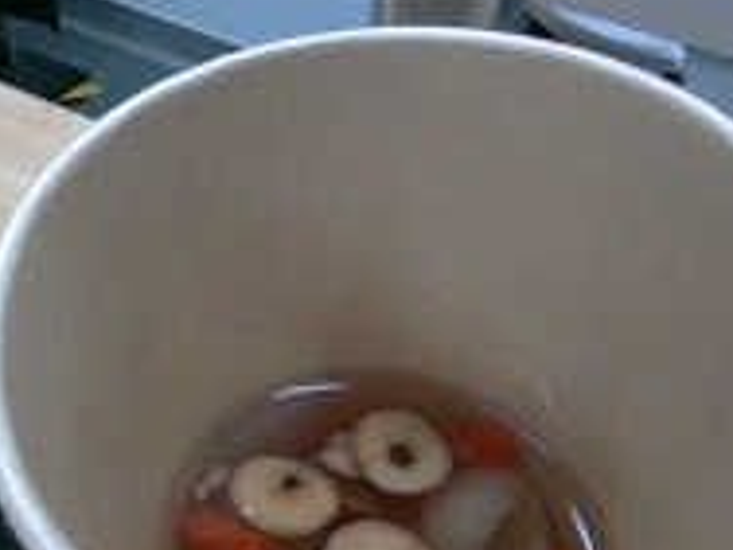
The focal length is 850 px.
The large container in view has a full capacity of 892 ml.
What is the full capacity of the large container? Its full capacity is 892 ml.
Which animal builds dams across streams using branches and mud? The beaver
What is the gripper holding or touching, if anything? No gripper is visible
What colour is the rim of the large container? The rim of the container is white.
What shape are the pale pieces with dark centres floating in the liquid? Round, like rings
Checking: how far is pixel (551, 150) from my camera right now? 10.2 centimeters
